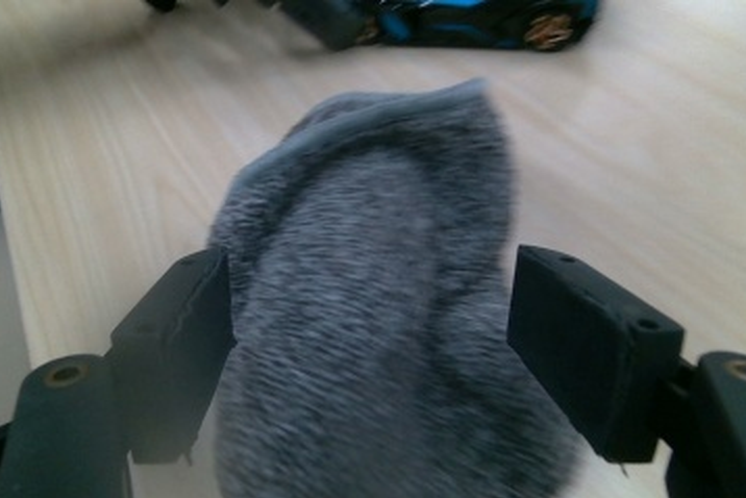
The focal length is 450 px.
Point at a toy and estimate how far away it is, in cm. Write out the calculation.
Position in the image: (540, 26)
Edge pixels: (303, 26), (590, 26)
Size in pixels = 590 − 303 = 287 px
Real size ≈ 13.4 cm
Distance from the camera = focal length × real size ÷ size in pixels = 450 × 13.4 ÷ 287 = 21.0 cm
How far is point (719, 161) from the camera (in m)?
0.167
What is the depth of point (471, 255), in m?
0.160
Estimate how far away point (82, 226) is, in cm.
20.3
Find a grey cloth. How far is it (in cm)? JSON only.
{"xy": [384, 403], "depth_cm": 12.4}
